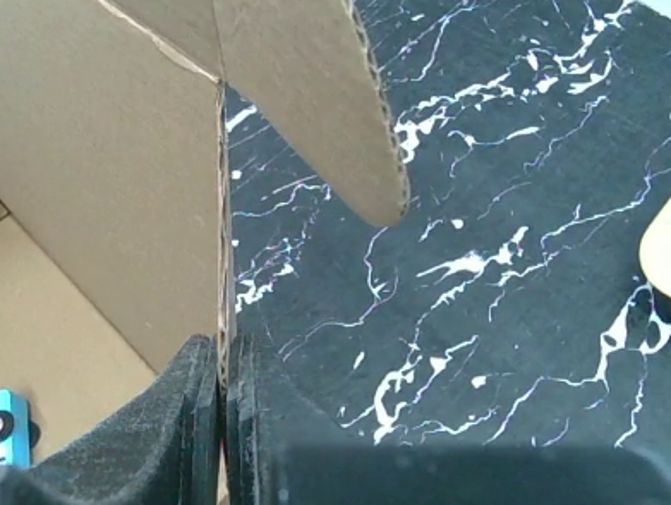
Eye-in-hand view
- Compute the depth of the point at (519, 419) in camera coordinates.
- I'd estimate 32.5 cm.
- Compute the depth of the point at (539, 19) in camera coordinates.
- I'd estimate 44.9 cm.
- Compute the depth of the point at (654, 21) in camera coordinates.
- I'd estimate 43.7 cm.
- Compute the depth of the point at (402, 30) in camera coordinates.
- I'd estimate 45.9 cm.
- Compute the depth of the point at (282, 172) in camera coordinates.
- I'd estimate 41.3 cm.
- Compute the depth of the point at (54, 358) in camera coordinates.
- I'd estimate 36.4 cm.
